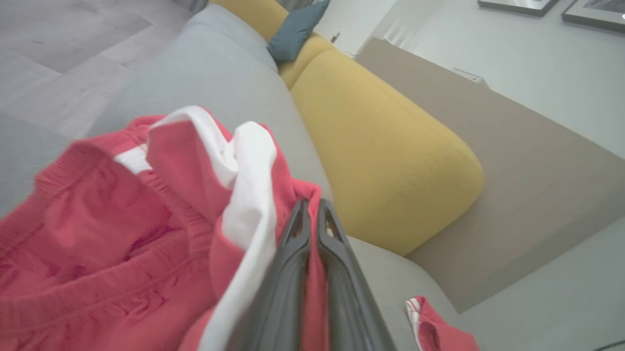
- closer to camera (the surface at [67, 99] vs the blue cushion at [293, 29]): the surface at [67, 99]
